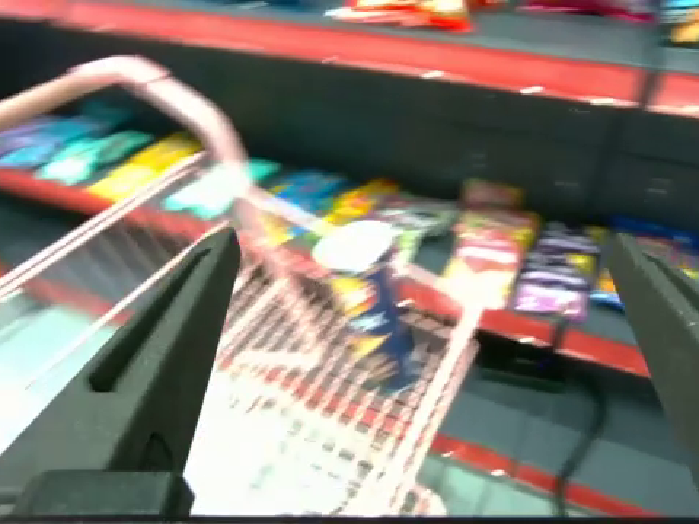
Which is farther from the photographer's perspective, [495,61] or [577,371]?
[577,371]

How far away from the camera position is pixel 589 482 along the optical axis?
3.016 ft

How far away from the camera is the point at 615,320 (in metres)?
0.71

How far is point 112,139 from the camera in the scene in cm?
123.7

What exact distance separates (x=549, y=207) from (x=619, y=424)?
52.0cm

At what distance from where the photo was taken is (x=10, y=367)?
149.4 cm

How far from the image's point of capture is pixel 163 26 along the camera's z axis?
0.72 meters

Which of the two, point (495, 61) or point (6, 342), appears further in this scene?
point (6, 342)

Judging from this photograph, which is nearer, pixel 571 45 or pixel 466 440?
pixel 571 45

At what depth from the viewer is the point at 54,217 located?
1.77m

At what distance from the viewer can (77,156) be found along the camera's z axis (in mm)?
1203

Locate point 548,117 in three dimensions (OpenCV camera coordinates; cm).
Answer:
(35.8, -25.8, 80.9)

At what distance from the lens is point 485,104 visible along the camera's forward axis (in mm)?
845

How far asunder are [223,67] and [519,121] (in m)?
0.65

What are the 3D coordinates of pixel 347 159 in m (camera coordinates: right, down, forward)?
(0.002, -0.230, 1.067)

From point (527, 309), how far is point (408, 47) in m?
0.44

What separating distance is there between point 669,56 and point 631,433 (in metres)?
0.84

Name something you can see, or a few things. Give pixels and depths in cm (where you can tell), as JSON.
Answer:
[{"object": "handle bar", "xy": [130, 69]}, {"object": "blue chip can", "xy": [369, 297], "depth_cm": 46.0}, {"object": "pink cart", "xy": [290, 393]}]
